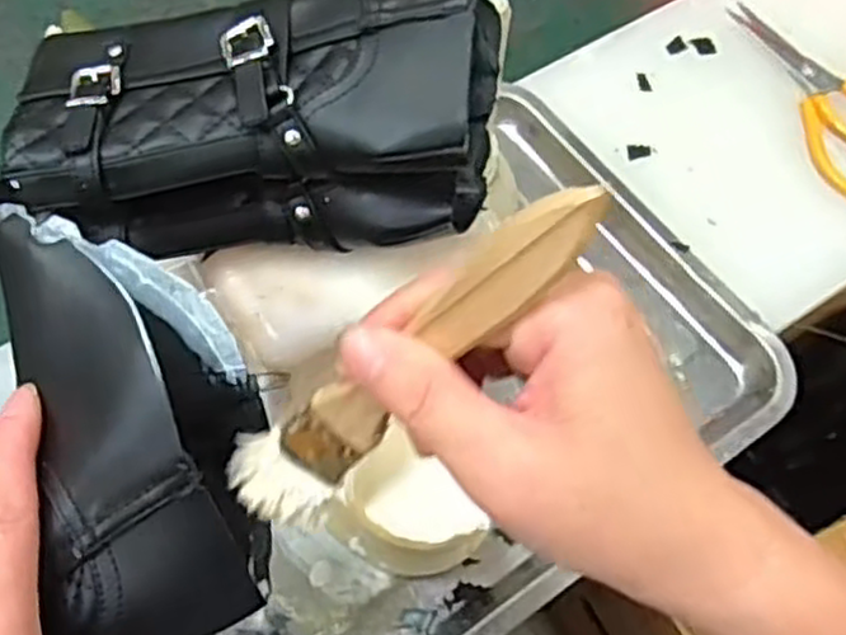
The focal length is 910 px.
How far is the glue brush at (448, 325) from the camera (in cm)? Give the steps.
Edges: (242, 505), (609, 195)
True span across the line of sight: about 12.6 cm
Span in pixels = sqrt((609 - 242)^2 + (505 - 195)^2) = 480 px
Depth = focal length * true span / span in pixels = 910 * 12.6 / 480 = 23.9 cm
